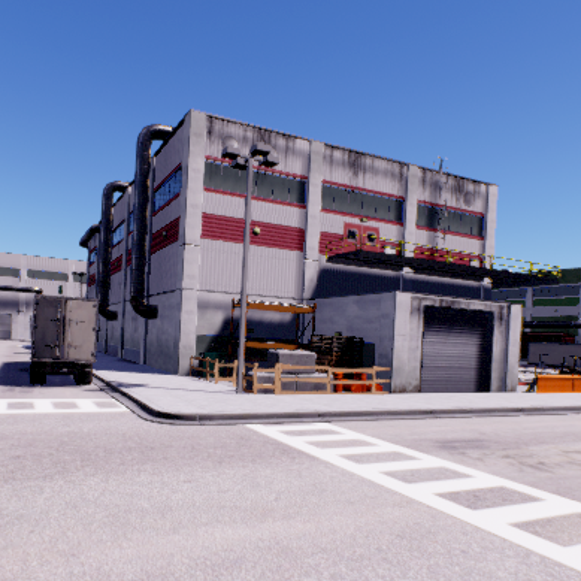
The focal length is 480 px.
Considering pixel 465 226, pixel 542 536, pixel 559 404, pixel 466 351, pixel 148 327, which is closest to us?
pixel 542 536

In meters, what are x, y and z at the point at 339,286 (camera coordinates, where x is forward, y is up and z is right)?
(32.37, 0.19, 3.04)

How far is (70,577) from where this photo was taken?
4490 millimetres

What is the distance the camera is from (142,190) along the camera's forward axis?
101ft

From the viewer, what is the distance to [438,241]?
1463 inches

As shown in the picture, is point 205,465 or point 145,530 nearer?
point 145,530

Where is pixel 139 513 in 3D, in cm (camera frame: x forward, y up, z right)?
(640, -322, -218)

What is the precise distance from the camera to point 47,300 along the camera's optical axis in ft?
62.7

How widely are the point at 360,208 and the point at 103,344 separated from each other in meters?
29.4

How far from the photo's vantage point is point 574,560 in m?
6.33

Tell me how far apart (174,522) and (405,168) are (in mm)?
33153

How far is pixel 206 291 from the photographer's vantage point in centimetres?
2739

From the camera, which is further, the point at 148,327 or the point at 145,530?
the point at 148,327

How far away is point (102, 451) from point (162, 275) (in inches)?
872

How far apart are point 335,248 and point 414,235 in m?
7.57

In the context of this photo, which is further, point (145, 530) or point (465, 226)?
point (465, 226)

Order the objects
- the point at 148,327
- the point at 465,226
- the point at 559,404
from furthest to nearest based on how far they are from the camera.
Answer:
the point at 465,226
the point at 148,327
the point at 559,404

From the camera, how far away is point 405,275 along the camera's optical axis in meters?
35.1

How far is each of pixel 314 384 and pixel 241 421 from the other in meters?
7.78

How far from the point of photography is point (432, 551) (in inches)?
242

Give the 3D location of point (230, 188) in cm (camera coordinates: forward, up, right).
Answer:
(2880, 593, -369)

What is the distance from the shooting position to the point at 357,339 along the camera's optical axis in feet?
85.4

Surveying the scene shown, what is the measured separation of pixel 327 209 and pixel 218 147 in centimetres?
817
